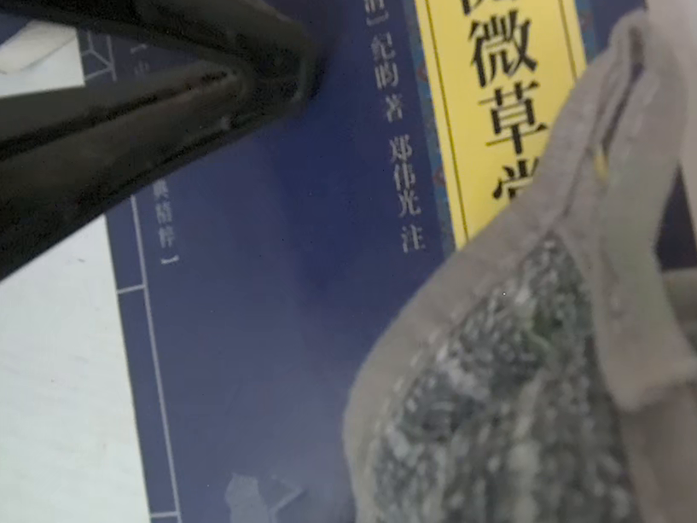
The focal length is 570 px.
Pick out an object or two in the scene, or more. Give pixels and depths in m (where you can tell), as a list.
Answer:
- grey fluffy cloth (540, 442)
- yellow title label (495, 26): 0.109 m

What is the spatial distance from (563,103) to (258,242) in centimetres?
7.6

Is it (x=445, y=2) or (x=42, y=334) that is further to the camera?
(x=42, y=334)

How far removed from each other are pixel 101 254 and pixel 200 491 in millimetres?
63

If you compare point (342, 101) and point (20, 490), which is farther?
point (20, 490)

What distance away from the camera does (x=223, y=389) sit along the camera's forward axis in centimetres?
15.1

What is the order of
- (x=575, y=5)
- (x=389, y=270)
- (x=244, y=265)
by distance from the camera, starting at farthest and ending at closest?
1. (x=244, y=265)
2. (x=389, y=270)
3. (x=575, y=5)

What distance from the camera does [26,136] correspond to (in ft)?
0.37

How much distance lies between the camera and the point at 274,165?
138 mm

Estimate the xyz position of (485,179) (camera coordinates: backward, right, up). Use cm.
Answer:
(-11.1, 2.8, 1.5)

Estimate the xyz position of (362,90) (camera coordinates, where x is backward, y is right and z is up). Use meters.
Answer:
(-0.125, 0.004, 0.035)

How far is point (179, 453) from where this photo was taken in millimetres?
159

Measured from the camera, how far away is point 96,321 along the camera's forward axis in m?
0.17

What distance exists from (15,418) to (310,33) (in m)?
0.13

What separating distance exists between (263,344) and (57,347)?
0.07m

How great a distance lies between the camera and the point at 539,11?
10.5 cm

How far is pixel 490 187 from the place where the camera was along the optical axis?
110 mm

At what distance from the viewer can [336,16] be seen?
0.417ft
